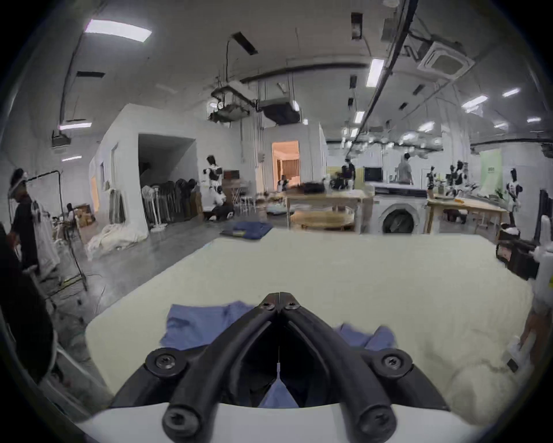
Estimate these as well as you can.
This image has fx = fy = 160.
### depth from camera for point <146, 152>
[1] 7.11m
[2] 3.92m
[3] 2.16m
2

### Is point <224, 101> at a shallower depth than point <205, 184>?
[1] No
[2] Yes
1

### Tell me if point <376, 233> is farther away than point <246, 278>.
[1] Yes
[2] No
1

